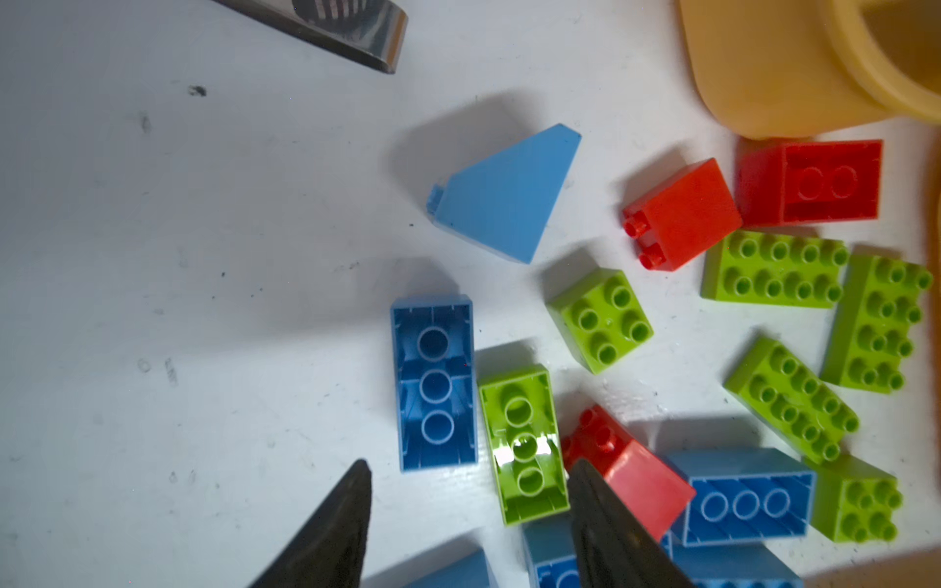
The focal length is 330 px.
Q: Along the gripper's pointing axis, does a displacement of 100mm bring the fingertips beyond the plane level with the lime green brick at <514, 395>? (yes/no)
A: yes
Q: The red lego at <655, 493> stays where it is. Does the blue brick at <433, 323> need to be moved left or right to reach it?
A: right
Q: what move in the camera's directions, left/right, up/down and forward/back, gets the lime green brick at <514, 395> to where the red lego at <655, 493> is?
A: right by 57mm, then down by 35mm, then back by 11mm
